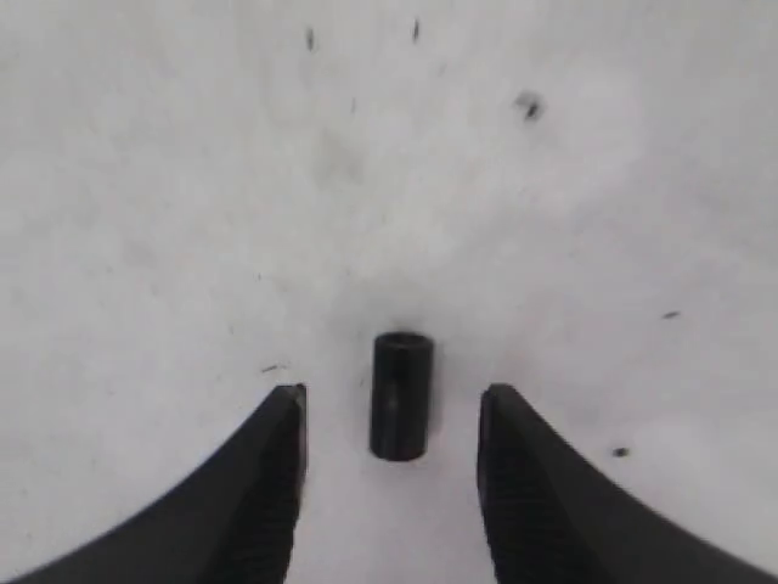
Question: Looking at the black sleeve, how wide is it? Tell me briefly.
Answer: 2.0 cm or so.

Question: So how long's the black sleeve? Tell me briefly.
Answer: Maybe 4.3 cm.

Question: Estimate the camera's range to the black sleeve. Tell me briefly.
Answer: Roughly 19.7 cm from the viewpoint.

